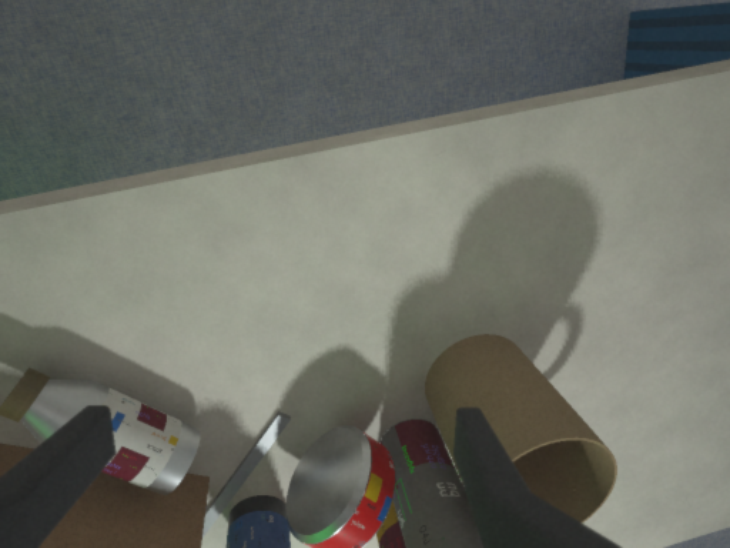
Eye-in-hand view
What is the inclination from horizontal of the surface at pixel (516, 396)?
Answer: 89°
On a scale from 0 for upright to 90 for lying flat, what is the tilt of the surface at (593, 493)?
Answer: 1°
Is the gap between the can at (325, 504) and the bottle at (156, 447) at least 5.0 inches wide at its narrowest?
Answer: No
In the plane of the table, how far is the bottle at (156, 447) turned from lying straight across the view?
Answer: 42°
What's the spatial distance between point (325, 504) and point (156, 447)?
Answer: 4.7 inches
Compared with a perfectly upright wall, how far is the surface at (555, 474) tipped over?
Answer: 1°
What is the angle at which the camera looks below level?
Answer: 62°
